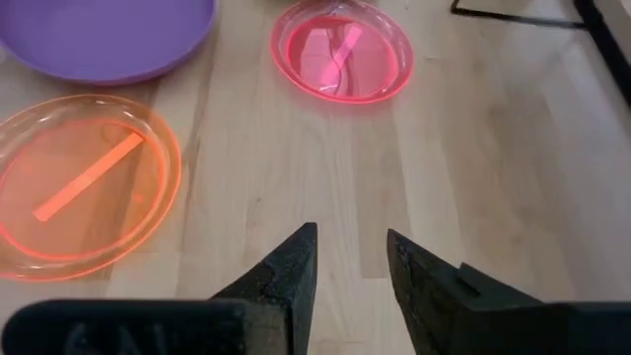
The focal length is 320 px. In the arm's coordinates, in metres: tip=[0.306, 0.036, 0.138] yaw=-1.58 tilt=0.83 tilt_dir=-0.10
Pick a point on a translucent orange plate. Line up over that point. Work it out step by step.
Translucent orange plate: pixel (91, 166)
Where the gripper would land: (312, 292)
Offset right in the picture ~ -0.184 m
Offset up in the picture ~ 0.094 m
Picture right, in the arm's axes = (cos(yaw), sin(yaw)) = (cos(-1.58), sin(-1.58)) = (-0.009, -1.000)
Picture up, in the arm's axes = (-sin(yaw), cos(yaw)) = (1.000, -0.009)
Move = offset right * picture right + offset up * picture up = -0.184 * (-0.009, -1.000) + 0.094 * (1.000, -0.009) = (0.096, 0.183) m
Target = tip + move = (0.306, 0.036) + (0.096, 0.183) = (0.402, 0.219) m
Length of the move = sqrt(0.096**2 + 0.183**2) = 0.207 m
Lined up already (within 0.02 m)? 0.207 >= 0.02, so no
